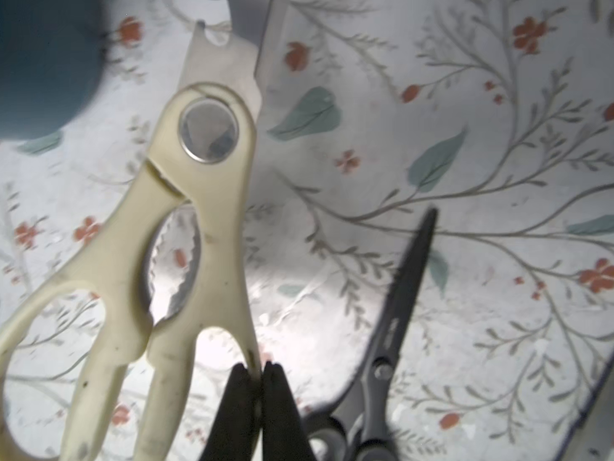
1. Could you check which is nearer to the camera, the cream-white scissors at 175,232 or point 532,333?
The cream-white scissors at 175,232 is closer to the camera.
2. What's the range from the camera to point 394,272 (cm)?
Looks like 14.8 centimeters.
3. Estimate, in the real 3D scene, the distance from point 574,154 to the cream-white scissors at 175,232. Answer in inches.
~7.3 inches
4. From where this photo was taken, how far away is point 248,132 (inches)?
Close to 2.9 inches.
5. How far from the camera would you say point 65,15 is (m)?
That's 0.091 meters.
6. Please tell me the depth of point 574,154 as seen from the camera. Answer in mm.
145 millimeters or so.
